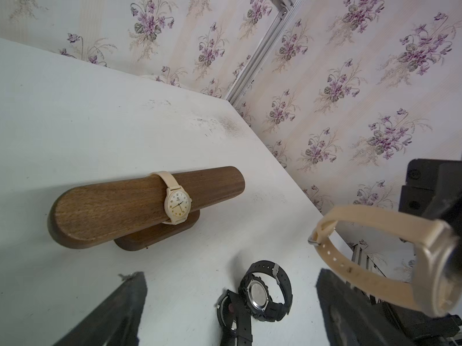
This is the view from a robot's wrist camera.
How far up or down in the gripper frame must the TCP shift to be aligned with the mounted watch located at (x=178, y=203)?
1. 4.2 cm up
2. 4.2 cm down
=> 2
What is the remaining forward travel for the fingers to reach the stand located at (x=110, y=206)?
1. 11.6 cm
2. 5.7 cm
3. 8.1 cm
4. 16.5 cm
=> 3
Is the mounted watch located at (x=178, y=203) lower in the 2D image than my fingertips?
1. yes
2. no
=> 2
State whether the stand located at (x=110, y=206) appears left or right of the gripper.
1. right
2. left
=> 2
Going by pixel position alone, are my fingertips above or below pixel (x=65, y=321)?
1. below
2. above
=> 2
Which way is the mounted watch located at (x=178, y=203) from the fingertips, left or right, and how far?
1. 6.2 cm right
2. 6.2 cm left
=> 2
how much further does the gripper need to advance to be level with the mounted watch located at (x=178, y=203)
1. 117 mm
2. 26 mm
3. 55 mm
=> 1
